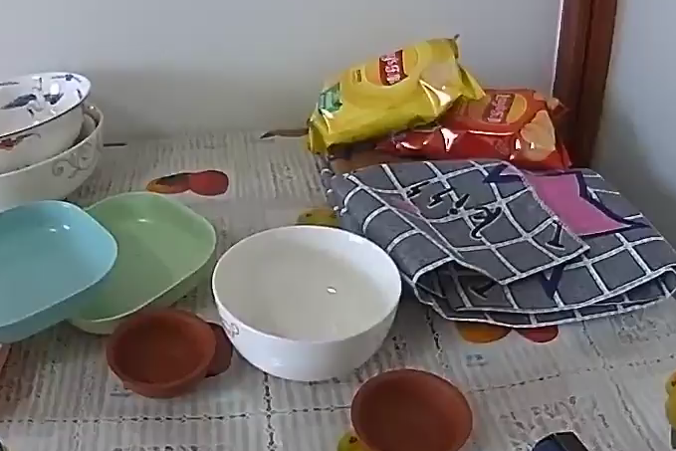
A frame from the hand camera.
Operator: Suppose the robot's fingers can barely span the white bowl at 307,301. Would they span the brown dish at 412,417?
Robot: yes
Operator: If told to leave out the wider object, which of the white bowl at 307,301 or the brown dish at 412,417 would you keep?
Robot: the brown dish
